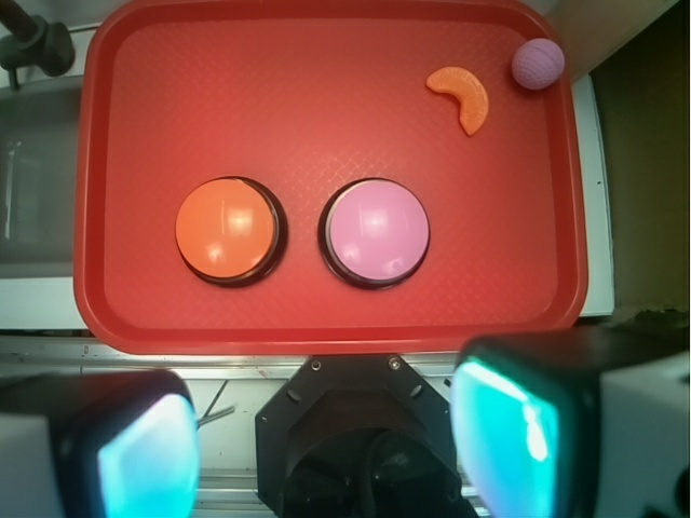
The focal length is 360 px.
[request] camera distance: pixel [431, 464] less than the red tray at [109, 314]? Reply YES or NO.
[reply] YES
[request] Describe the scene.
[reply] A red tray lies on a light surface, with an orange button and a pink button side by side on it. A curved orange piece and a small purple-pink textured ball are near its upper right corner. Two dark gripper fingers with glowing blue-green faces are at the bottom of the view.
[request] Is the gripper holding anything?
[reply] No, the gripper isn't holding or touching anything.
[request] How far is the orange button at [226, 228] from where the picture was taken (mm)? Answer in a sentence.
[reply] The picture puts the orange button at [226, 228] at a depth of 260 millimeters.
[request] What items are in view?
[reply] Tray, two round buttons, small ball, curved orange piece
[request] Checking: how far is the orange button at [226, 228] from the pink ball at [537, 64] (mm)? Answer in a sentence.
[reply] The distance of the orange button at [226, 228] from the pink ball at [537, 64] is about 278 millimeters.
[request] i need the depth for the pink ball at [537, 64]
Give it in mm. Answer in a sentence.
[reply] Seen from the camera, the pink ball at [537, 64] lies at a depth of 271 millimeters.
